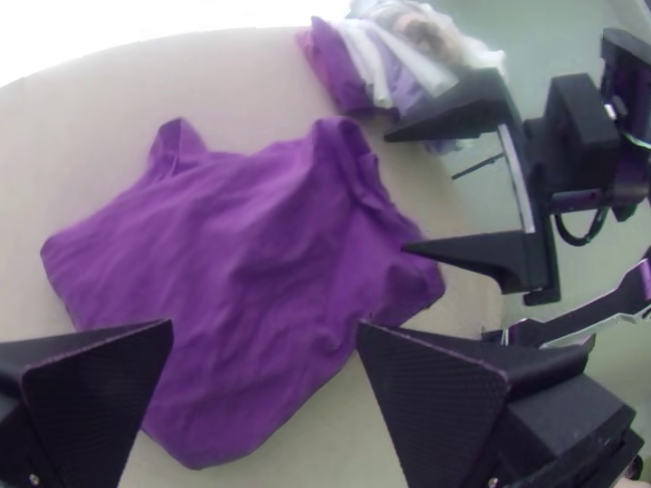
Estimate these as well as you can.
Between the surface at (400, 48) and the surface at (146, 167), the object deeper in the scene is the surface at (400, 48).
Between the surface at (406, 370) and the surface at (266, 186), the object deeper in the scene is the surface at (266, 186).
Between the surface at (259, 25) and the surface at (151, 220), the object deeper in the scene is the surface at (259, 25).
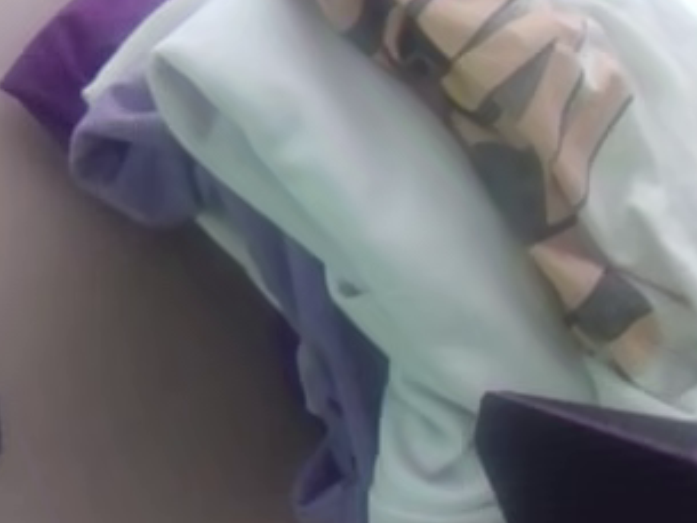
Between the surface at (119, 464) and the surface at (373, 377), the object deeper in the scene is the surface at (119, 464).
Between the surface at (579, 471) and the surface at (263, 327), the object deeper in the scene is the surface at (263, 327).
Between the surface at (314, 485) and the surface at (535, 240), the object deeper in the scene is the surface at (314, 485).
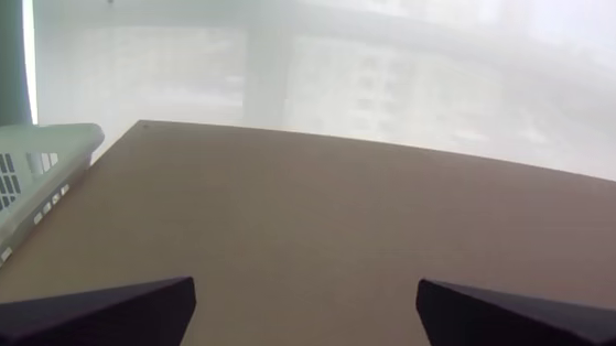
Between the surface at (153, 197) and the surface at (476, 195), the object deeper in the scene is the surface at (476, 195).
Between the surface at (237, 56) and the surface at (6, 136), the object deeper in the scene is the surface at (237, 56).
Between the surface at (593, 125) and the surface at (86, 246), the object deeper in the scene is the surface at (593, 125).
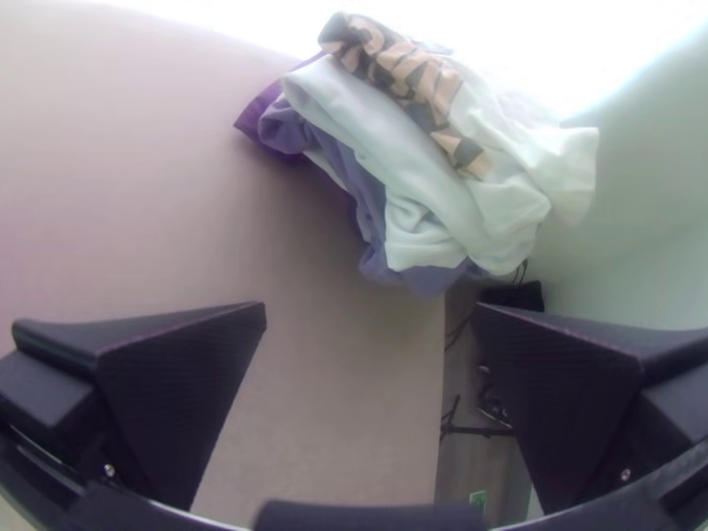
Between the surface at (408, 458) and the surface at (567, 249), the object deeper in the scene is the surface at (567, 249).
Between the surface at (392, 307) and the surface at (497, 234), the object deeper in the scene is the surface at (392, 307).
